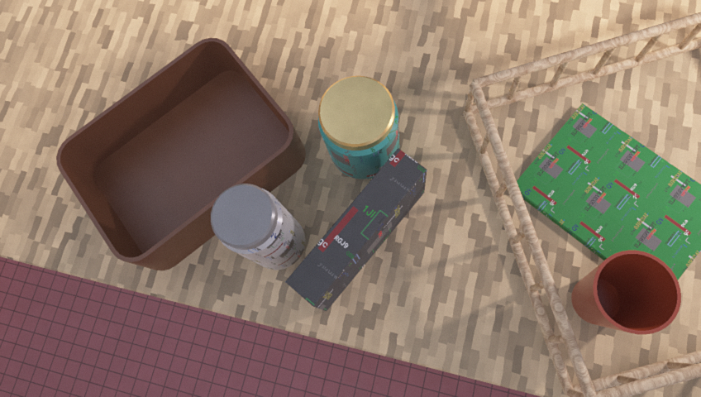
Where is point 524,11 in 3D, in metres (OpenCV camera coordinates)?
(0.206, -0.222, 0.635)

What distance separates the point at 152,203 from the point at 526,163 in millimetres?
424

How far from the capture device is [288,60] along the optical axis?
65.0 cm

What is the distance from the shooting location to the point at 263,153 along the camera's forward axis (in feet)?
2.033

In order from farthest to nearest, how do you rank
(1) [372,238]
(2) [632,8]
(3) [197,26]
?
(3) [197,26] → (2) [632,8] → (1) [372,238]

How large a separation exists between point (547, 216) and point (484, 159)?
3.53 inches

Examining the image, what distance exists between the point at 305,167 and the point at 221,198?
0.162 m

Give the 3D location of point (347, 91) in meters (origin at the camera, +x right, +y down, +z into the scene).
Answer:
(-0.003, -0.103, 0.518)

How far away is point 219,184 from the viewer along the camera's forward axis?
615 millimetres

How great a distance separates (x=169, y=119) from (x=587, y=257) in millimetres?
496

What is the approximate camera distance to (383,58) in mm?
638

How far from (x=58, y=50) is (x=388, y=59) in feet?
1.394

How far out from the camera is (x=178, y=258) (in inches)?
23.14

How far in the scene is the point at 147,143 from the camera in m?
0.638

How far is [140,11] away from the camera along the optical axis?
2.267ft

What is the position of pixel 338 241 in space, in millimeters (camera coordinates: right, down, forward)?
(-11, 40, 500)

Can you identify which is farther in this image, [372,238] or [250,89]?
[250,89]

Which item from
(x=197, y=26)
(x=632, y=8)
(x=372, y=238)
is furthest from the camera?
(x=197, y=26)

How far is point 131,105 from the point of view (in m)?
0.595

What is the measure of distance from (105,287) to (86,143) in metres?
0.944

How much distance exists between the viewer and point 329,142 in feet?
1.726

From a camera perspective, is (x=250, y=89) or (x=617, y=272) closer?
(x=617, y=272)
